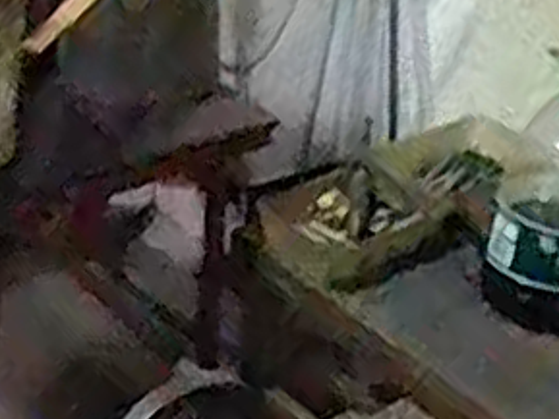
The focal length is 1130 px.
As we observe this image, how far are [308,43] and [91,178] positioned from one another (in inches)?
29.24

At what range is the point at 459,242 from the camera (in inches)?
67.12

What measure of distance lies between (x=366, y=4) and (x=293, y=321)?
741 mm

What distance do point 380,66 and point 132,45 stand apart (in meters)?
0.800

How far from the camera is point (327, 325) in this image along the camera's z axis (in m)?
1.752

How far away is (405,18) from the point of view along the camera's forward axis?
87.99 inches

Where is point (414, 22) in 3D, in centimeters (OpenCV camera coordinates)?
(24.7, -35.1, 225.3)

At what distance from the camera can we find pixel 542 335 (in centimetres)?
162.1

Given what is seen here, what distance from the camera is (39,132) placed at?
158.9 centimetres

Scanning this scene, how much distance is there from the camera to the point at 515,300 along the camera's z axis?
162.5cm

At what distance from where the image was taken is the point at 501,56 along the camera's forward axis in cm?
214.1

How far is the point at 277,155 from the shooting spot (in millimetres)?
2372

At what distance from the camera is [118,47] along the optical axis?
1.588m

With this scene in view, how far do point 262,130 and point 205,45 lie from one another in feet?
0.555

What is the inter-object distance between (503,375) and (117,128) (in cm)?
65.5

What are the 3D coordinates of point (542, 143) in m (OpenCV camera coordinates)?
(0.340, -0.083, 1.579)

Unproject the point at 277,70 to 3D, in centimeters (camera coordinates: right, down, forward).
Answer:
(-1.0, -27.4, 230.4)
